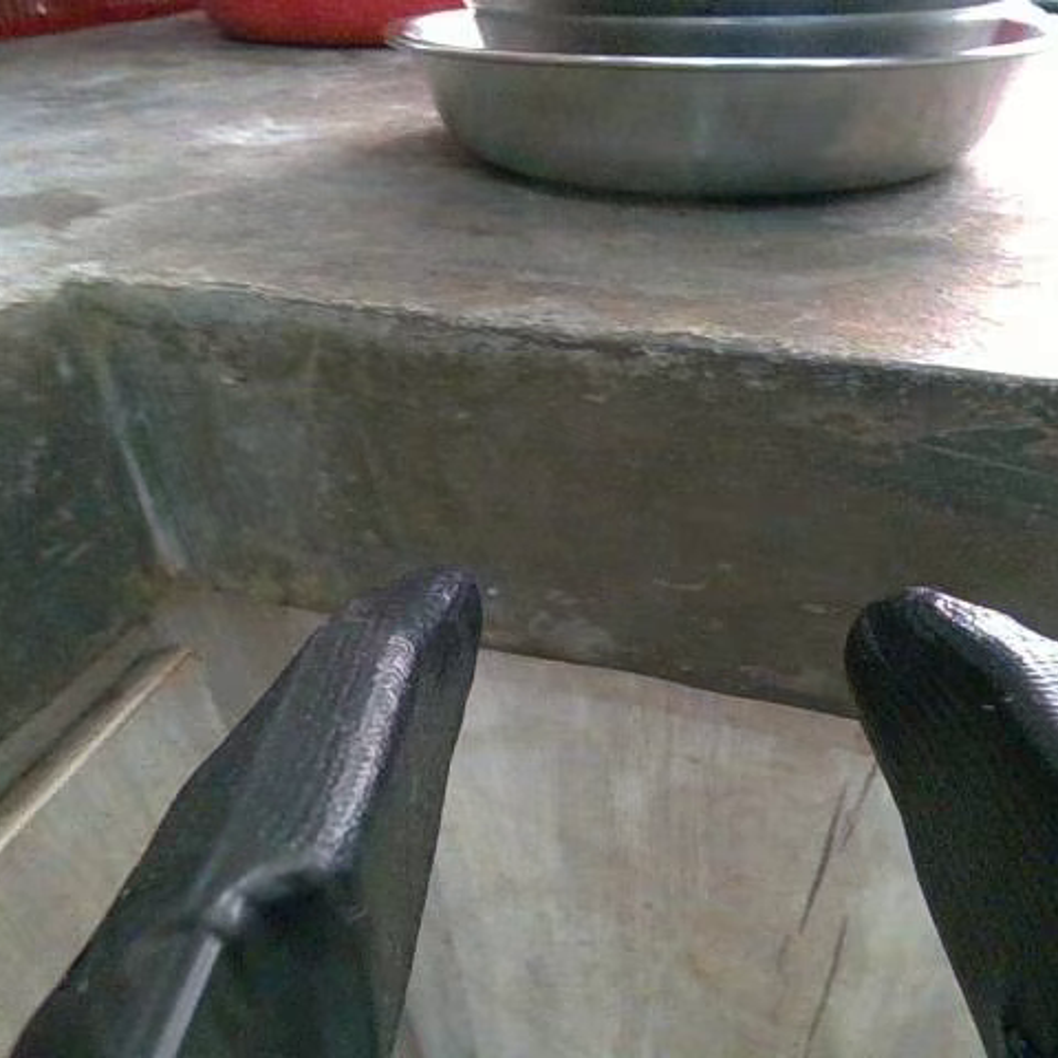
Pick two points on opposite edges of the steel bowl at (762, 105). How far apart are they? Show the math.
True size ≈ 13.0 cm
Edges: (437, 104), (994, 106)
Size in the image = sqrt((994 - 437)^2 + (106 - 104)^2) = 557 px
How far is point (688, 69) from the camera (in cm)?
16.9
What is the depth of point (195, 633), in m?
0.217
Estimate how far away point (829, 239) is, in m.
0.183
